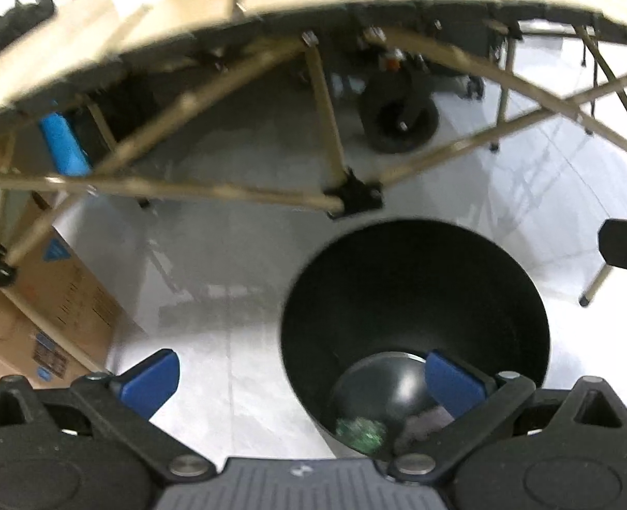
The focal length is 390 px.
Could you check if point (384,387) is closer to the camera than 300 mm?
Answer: No
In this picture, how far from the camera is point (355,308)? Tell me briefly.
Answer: Approximately 431 mm.
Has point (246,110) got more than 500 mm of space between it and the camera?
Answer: Yes
